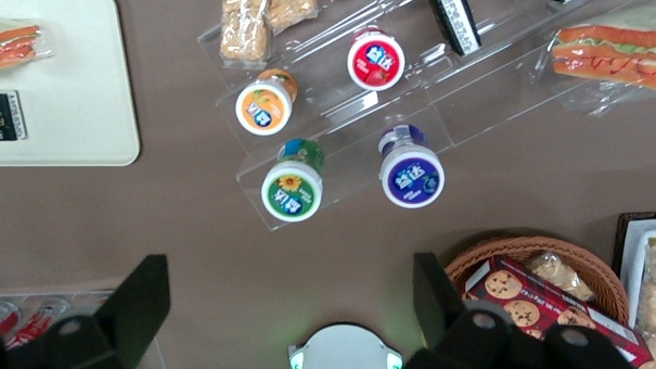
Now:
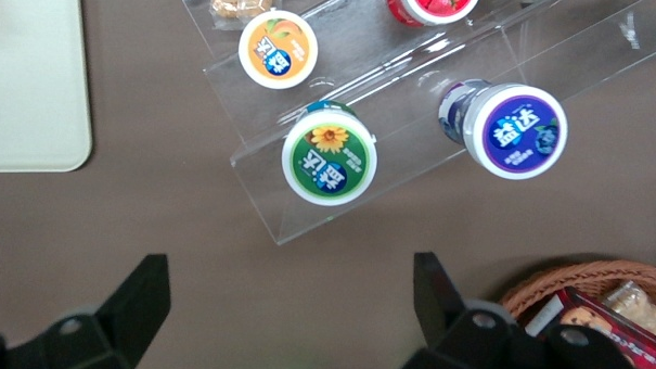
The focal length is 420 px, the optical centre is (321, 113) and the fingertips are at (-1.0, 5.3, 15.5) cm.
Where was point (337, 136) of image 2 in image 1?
[294, 181]
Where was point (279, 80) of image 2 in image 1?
[264, 130]
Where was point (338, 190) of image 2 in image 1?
[297, 213]
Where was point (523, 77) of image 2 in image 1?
[441, 121]
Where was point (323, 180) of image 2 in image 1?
[287, 207]
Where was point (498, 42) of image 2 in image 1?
[423, 96]
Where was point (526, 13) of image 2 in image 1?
[444, 75]
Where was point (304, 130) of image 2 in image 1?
[274, 178]
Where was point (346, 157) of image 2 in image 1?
[301, 194]
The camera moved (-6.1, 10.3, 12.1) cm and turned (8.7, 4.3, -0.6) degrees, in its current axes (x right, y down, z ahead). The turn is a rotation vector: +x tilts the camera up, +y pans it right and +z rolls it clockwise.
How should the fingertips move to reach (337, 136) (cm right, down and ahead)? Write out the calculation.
In image 1: (294, 181)
Lens distortion: small
With the camera's turn undone = (294, 181) rotated by (-8.7, -4.3, 0.6) degrees = (259, 249)
Parallax in y = 249 - 136 = 113 px
Pixels from centre = 249 - 113 = 136 px
Depth = (focal length · move down - pixels from centre · move ahead) / parallax = (420 · 10.3 - 136 · 12.1) / 113 = (4326 - 1645.6) / 113 = 2680.4 / 113 = 23.7 cm
Right of the camera = (x - centre x) · depth / focal length = (337 - 321) · 23.7 / 420 = 0.9 cm
Down from the camera = (y - centre y) · depth / focal length = (136 - 113) · 23.7 / 420 = 1.3 cm
From the fingertips = (right, down, depth) - fingertips = (0.9, 1.3, 23.7) - (-1.0, 5.3, 15.5) = (1.9, -4.0, 8.2) cm
Between the fingers? no
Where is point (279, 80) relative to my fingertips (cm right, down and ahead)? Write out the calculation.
In image 1: (264, 130)
Lens distortion: small
With the camera's turn undone = (264, 130) rotated by (-8.7, -4.3, 0.6) degrees = (230, 195)
Parallax in y = 195 - 80 = 115 px
Pixels from centre = 195 - 113 = 82 px
Depth = (focal length · move down - pixels from centre · move ahead) / parallax = (420 · 10.3 - 82 · 12.1) / 115 = (4326 - 992.2) / 115 = 3333.8 / 115 = 29.0 cm
Right of the camera = (x - centre x) · depth / focal length = (279 - 321) · 29.0 / 420 = -2.9 cm
Down from the camera = (y - centre y) · depth / focal length = (80 - 113) · 29.0 / 420 = -2.3 cm
From the fingertips = (right, down, depth) - fingertips = (-2.9, -2.3, 29.0) - (-1.0, 5.3, 15.5) = (-1.9, -7.6, 13.5) cm
Between the fingers? no
